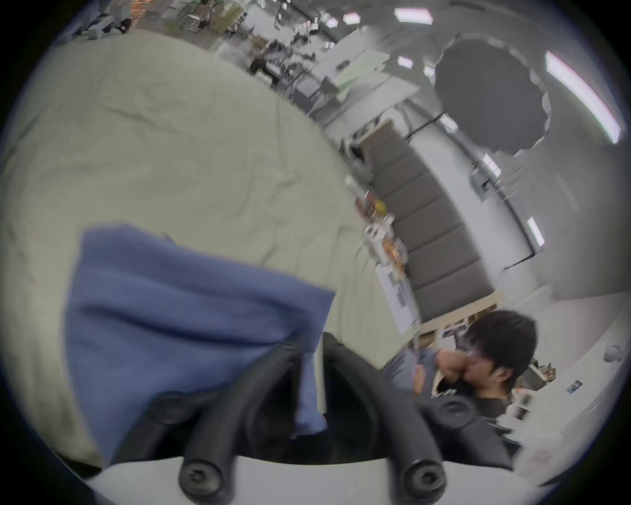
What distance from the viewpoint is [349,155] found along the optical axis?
85.1 centimetres

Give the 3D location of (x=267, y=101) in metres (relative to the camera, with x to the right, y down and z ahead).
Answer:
(-0.166, -0.527, 0.508)

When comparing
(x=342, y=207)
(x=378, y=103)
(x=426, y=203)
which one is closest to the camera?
(x=342, y=207)

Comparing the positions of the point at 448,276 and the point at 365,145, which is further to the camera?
the point at 365,145

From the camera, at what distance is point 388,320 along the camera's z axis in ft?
1.385

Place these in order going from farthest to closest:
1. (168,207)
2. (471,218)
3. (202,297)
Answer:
1. (471,218)
2. (168,207)
3. (202,297)

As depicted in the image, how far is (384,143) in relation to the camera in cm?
94.8

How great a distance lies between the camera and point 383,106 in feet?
6.855

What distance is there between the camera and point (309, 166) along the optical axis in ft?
1.560

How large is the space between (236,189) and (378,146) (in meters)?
1.040

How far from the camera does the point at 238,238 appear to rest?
7.65 inches

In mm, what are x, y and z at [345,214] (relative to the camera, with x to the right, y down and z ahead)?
(80, -103, 502)

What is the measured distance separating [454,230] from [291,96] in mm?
4290

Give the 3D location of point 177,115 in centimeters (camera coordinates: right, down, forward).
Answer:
(-20.4, -20.3, 18.0)

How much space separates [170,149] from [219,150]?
0.079 metres

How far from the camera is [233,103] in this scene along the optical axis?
0.324 metres

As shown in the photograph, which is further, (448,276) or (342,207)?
(448,276)

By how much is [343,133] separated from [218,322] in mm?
3156

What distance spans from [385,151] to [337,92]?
9.992ft

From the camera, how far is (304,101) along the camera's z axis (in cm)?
380.5

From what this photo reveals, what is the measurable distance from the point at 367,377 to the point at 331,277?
0.243 m

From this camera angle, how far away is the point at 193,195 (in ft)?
0.548

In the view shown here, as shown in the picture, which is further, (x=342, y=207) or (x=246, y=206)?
(x=342, y=207)
